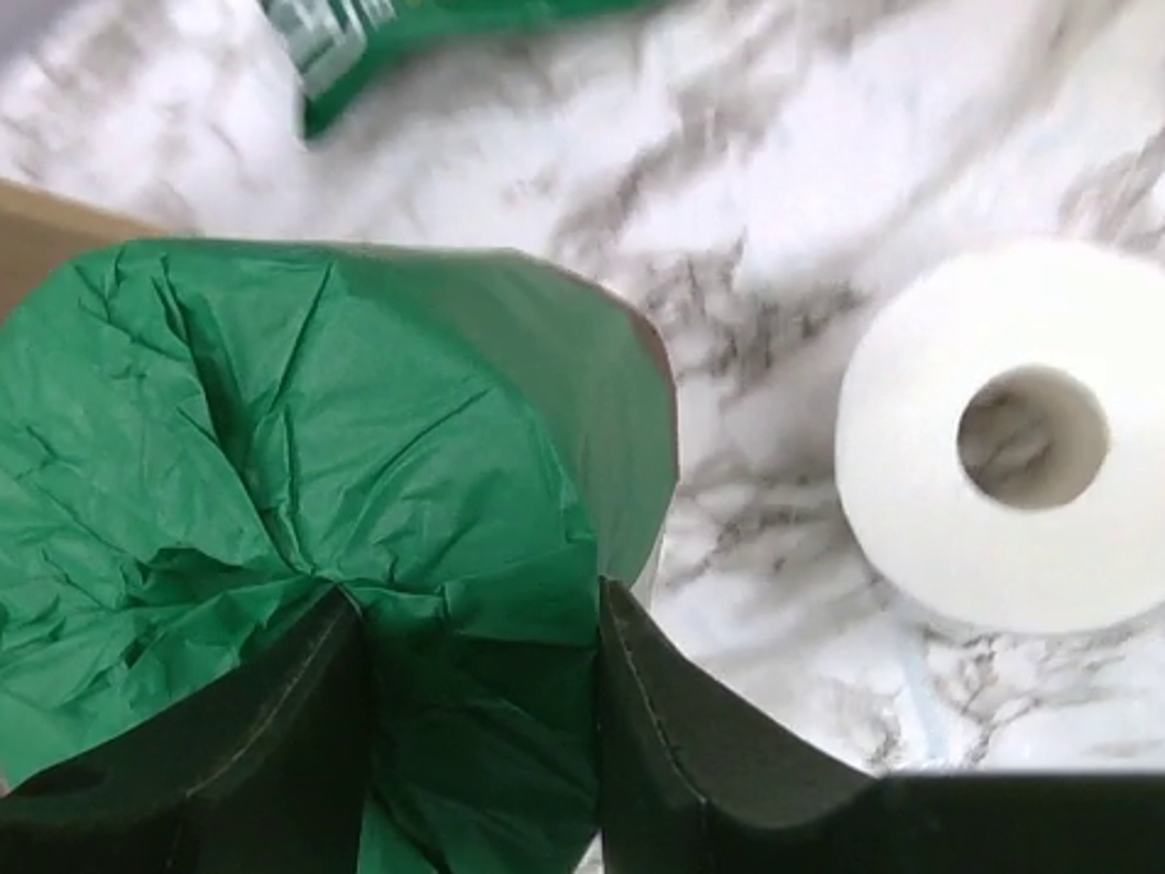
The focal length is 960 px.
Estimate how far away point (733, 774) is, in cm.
7.4
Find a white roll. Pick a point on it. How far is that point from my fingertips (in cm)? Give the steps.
Where the fingertips would meet: pixel (484, 598), depth ≈ 14.9 cm
White roll: pixel (1083, 336), depth ≈ 25.6 cm
Forward = object depth − fingertip depth = 25.6 − 14.9 = 10.7 cm
Right of the fingertips ≈ 15.7 cm
Down from the fingertips ≈ -5.7 cm
Total distance = √(forward² + right² + down²) = √(10.7² + 15.7² + (-5.7)²) = 19.8 cm
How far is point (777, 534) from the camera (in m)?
0.40
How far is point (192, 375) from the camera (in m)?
0.13
